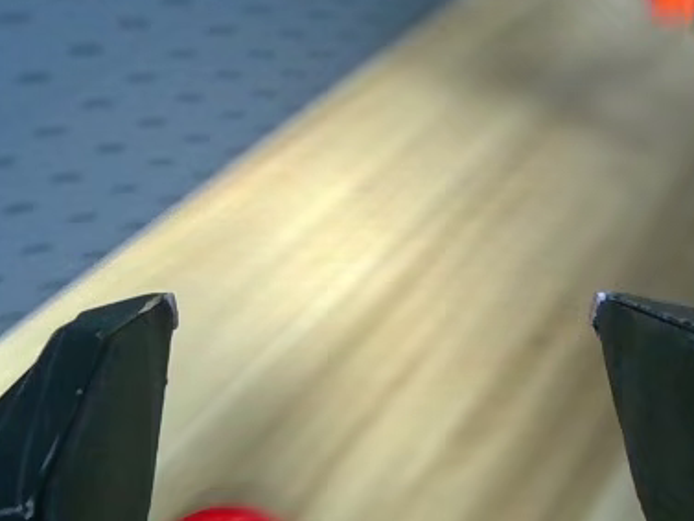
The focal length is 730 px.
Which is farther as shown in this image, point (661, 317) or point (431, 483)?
point (431, 483)

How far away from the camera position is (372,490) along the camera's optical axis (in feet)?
0.914

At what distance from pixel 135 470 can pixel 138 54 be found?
0.253 metres

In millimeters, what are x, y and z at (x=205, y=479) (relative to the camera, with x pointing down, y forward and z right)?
(85, 280, -55)

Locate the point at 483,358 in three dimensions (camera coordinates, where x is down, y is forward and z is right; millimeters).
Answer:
(43, 321, 59)

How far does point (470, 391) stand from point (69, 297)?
18.7cm

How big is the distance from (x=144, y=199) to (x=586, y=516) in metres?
0.239

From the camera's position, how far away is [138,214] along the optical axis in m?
0.351

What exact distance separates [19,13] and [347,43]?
0.216 meters

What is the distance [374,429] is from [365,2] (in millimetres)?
252

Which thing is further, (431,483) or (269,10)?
(269,10)

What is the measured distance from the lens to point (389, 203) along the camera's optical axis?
0.382 metres

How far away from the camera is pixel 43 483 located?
0.207ft

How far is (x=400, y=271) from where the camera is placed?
35.2cm

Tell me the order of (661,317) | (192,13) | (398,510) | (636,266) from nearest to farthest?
(661,317) → (398,510) → (192,13) → (636,266)

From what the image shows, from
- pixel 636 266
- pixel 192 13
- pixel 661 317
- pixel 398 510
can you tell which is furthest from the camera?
pixel 636 266

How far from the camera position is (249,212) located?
14.65 inches

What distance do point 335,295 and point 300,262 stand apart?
1.02 inches

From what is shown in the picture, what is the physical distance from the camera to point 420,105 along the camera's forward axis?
0.436m

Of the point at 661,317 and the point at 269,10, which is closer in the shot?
the point at 661,317

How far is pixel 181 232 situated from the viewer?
0.362 metres

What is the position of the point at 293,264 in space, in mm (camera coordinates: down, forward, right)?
(2, 351, -26)

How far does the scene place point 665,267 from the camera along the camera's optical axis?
0.359 m
